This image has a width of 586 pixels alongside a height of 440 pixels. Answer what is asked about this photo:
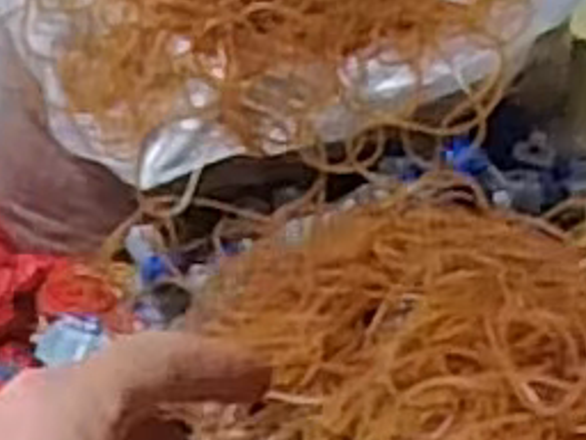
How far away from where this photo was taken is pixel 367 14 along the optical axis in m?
0.53

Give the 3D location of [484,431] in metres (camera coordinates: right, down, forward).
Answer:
(0.052, 0.058, 0.377)

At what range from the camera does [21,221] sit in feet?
2.01

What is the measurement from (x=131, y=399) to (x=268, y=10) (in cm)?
23.2

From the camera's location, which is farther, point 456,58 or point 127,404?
point 456,58

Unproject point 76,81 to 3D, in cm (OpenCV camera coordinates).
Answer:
(-8.7, -5.6, 55.0)

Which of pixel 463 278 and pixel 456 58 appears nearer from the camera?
pixel 463 278

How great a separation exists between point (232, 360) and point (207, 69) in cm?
17.6

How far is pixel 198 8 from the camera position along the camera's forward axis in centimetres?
53.4

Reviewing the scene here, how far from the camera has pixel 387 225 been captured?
1.500ft

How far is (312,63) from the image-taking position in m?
0.52

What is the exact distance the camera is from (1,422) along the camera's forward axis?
31.2 centimetres

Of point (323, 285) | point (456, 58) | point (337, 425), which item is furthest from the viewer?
point (456, 58)

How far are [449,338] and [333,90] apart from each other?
0.469ft

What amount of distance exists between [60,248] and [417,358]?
239 millimetres

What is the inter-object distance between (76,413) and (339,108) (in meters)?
0.22

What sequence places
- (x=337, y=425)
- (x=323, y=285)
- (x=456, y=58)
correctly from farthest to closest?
(x=456, y=58) > (x=323, y=285) > (x=337, y=425)

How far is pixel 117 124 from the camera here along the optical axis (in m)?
0.53

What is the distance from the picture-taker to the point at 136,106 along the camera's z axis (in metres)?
0.53

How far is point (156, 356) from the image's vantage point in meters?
0.35

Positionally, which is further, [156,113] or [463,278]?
[156,113]

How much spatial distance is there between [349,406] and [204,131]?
0.529 feet

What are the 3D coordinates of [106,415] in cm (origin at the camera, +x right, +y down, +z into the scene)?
(-4.4, 4.6, 32.6)
